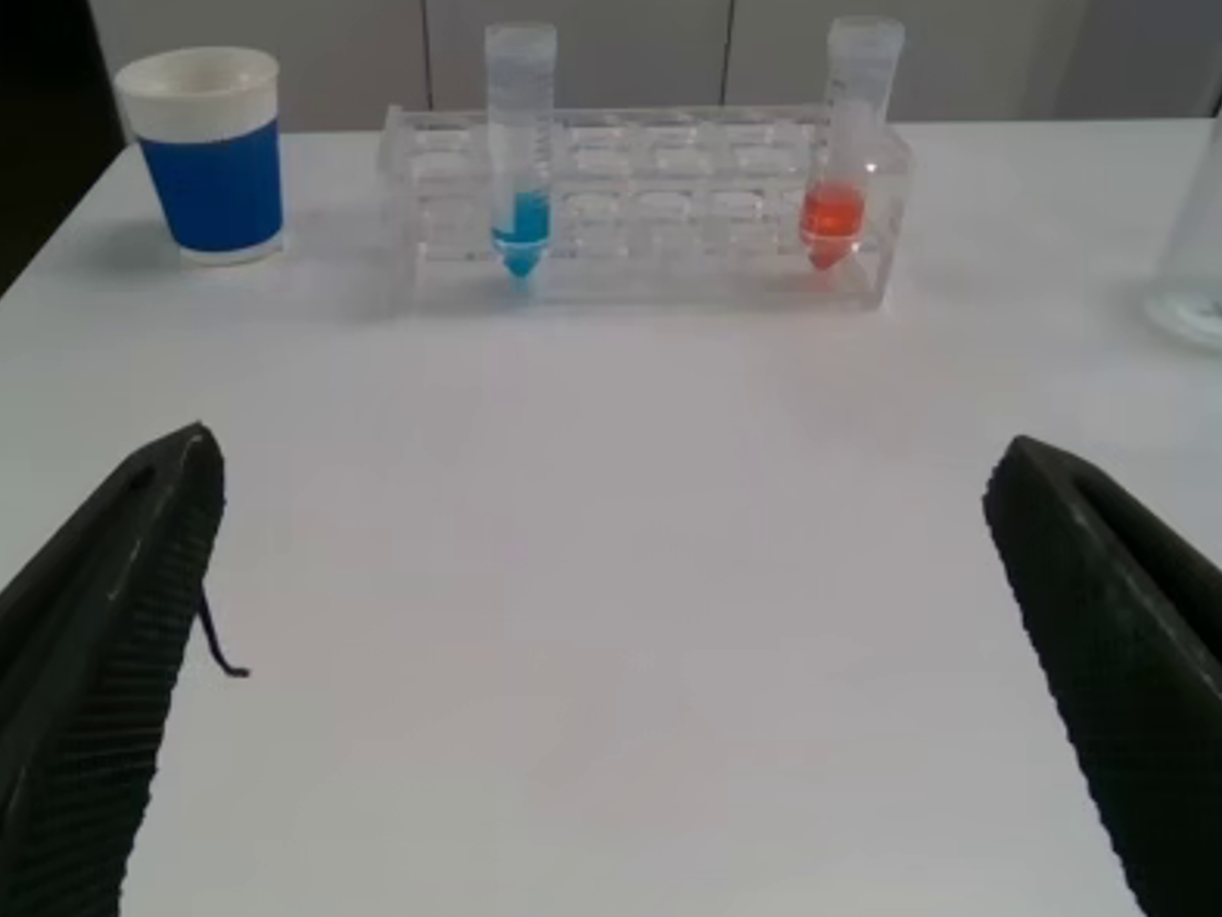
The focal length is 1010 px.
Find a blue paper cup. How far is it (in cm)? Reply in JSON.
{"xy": [200, 94], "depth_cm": 46.1}
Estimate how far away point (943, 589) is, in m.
0.34
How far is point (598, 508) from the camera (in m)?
0.37
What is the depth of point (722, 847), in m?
0.27
